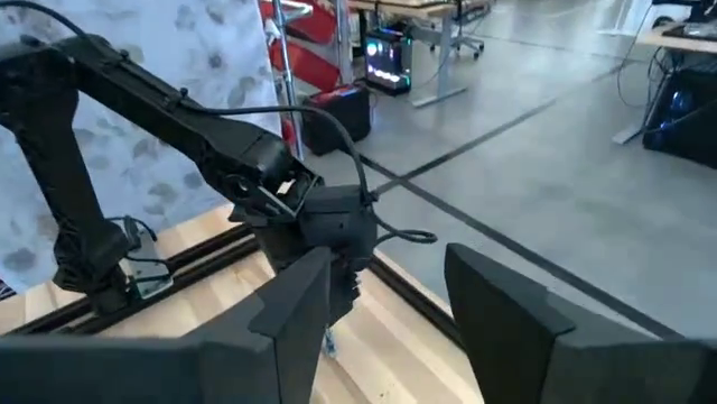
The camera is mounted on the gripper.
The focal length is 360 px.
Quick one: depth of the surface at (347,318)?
Approx. 55 cm.

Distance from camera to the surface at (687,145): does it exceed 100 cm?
Yes.

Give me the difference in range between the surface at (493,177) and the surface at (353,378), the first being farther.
Approx. 180 cm.

